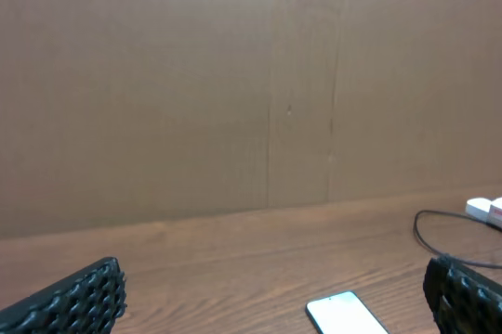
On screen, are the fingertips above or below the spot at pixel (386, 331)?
The fingertips appear above the spot at pixel (386, 331) in the image.
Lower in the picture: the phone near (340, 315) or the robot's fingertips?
In the picture, the phone near (340, 315) appears lower than the robot's fingertips.
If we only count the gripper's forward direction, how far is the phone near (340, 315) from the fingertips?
About 19.0 centimetres along the axis.
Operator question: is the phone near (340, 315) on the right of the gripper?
Yep
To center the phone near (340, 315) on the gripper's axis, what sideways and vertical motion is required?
It's 9.2 centimetres to the right and 26.6 centimetres down.
